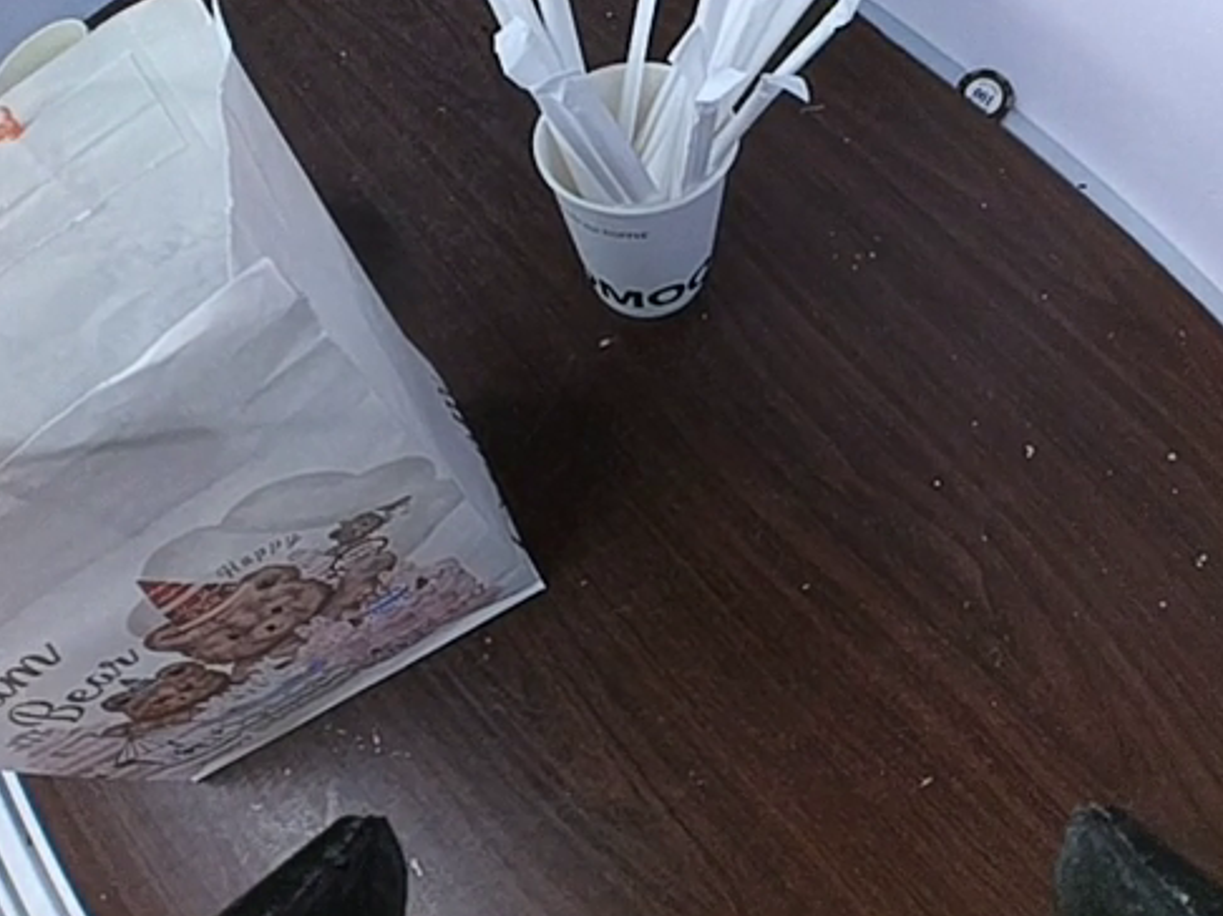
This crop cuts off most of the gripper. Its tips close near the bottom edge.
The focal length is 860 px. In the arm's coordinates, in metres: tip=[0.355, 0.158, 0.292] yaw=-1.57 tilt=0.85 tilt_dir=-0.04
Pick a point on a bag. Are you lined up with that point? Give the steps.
Bag: pixel (154, 429)
Going straight down, the gripper lands at: (704, 816)
Gap right in the picture ≈ -0.112 m
Gap up in the picture ≈ 0.071 m
Picture right, in the arm's axes = (cos(yaw), sin(yaw)) = (cos(-1.57), sin(-1.57)) = (0.001, -1.000)
Picture up, in the arm's axes = (-sin(yaw), cos(yaw)) = (1.000, 0.001)
Move = gap right × picture right + gap up × picture up = -0.112 × (0.001, -1.000) + 0.071 × (1.000, 0.001) = (0.071, 0.112) m
Target = tip + move = (0.355, 0.158) + (0.071, 0.112) = (0.426, 0.270) m
Distance to move = √(0.071² + 0.112²) = 0.133 m
Lined up (within 0.02 m)? 0.133 ≥ 0.02, so no
